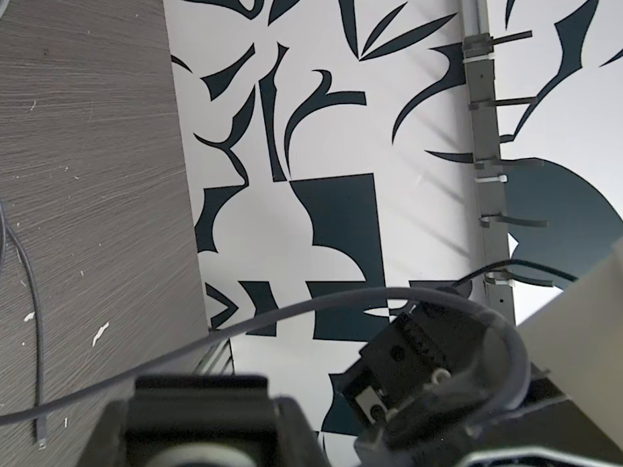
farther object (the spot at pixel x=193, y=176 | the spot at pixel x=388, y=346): the spot at pixel x=193, y=176
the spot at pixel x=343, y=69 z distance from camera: 0.728m
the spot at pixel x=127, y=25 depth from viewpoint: 0.562m
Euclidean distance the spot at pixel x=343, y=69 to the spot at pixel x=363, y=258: 0.290m
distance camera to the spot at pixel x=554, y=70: 0.689m
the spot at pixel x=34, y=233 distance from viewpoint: 0.388m
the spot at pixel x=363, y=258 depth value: 0.801m
